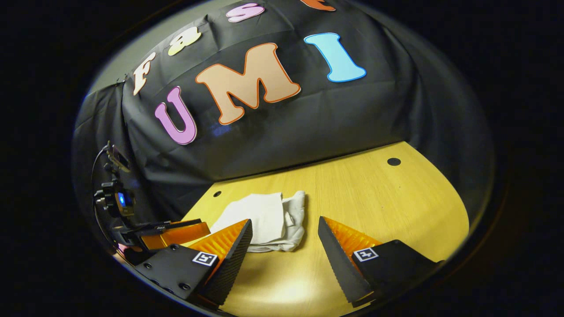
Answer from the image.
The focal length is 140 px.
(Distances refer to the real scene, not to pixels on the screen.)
(1) Measure point 281,120 to point 321,65, straight line. Reply in plain English.
Solution: In the real scene, point 281,120 and point 321,65 are separated by 33.3 centimeters, point to point.
(2) Measure point 328,92 to point 254,78, straight line. Reply in plain English.
Solution: In the real scene, point 328,92 and point 254,78 are separated by 30.9 centimeters, point to point.
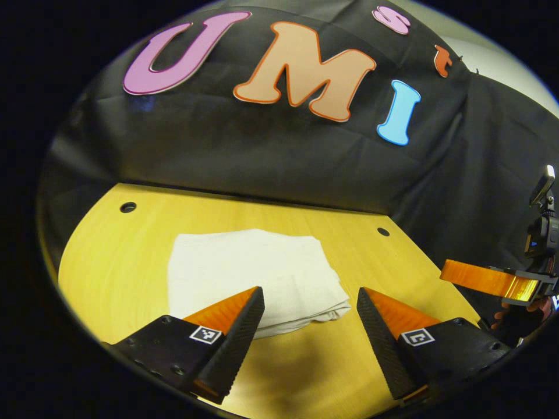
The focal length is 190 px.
(3) Measure point 374,152 to point 450,181, straight line. Reply in plain English.
Solution: In the real scene, point 374,152 and point 450,181 are separated by 41.6 centimeters, point to point.
(4) Measure point 335,151 to point 226,82, straight line. Reply in plain English.
Solution: In the real scene, point 335,151 and point 226,82 are separated by 36.7 centimeters, point to point.
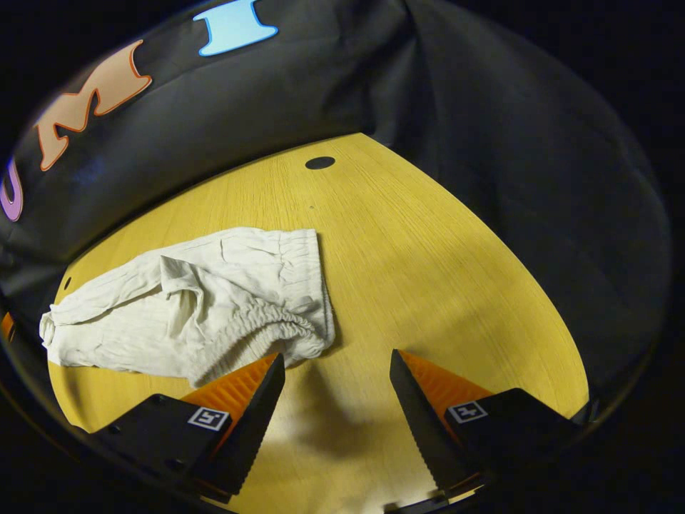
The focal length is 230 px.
(5) Measure point 421,245 to point 340,167, straight line. Reply in plain English.
Solution: In the real scene, point 421,245 and point 340,167 are separated by 22.0 centimeters, point to point.
(6) Measure point 205,320 to point 503,363, straight line. Reply in plain English.
Solution: In the real scene, point 205,320 and point 503,363 are separated by 25.0 centimeters, point to point.
